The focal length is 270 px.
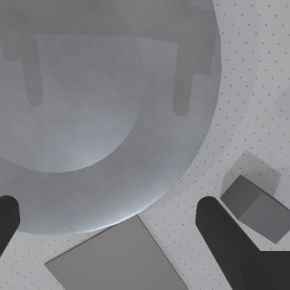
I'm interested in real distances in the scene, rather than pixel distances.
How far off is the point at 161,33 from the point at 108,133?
87 mm

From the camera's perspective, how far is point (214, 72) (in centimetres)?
21.0

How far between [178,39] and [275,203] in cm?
14.9

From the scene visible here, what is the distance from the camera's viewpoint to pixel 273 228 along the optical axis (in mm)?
230

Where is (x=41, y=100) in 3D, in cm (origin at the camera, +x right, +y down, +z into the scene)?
(-8.5, -3.7, 21.1)

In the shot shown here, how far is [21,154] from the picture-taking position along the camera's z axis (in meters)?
0.22

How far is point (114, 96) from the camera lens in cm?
21.8

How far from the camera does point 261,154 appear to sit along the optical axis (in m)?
0.25

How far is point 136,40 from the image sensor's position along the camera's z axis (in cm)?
20.8

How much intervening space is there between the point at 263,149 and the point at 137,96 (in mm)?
124

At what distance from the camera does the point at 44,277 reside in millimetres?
262

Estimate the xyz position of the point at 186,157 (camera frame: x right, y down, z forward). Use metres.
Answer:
(0.034, 0.011, 0.227)

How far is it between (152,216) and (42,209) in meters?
0.10

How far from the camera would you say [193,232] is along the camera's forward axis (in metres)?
0.27

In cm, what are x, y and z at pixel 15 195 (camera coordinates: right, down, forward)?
(-11.4, 4.5, 22.3)

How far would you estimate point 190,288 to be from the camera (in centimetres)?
28.6
